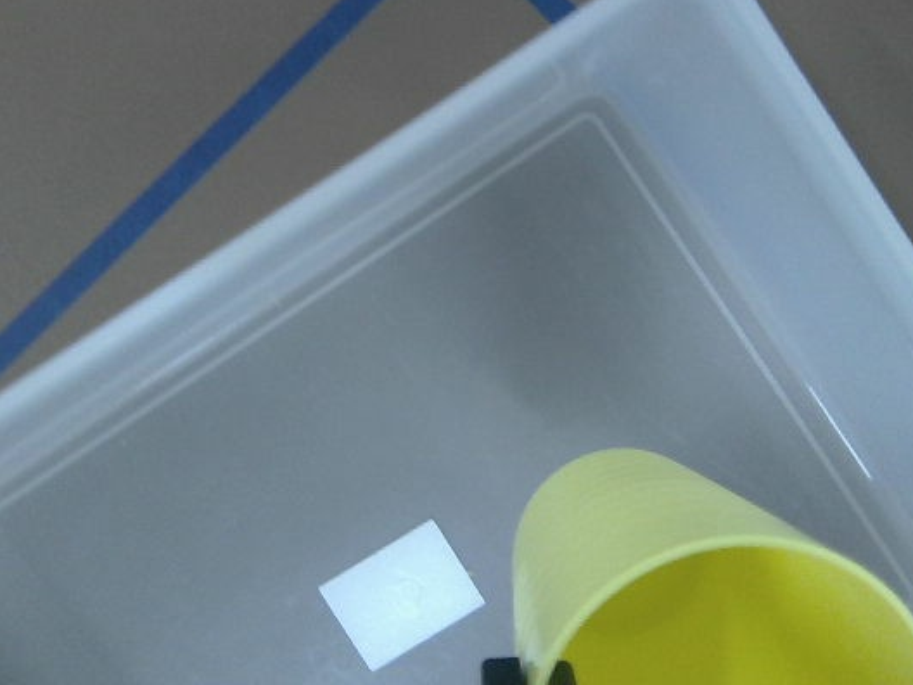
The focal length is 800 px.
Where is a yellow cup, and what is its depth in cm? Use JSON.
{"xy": [702, 583], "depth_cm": 22.7}
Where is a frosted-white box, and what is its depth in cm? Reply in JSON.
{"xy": [728, 185], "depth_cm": 23.5}
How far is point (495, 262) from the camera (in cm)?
27.1
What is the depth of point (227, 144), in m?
0.269
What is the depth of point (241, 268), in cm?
17.2
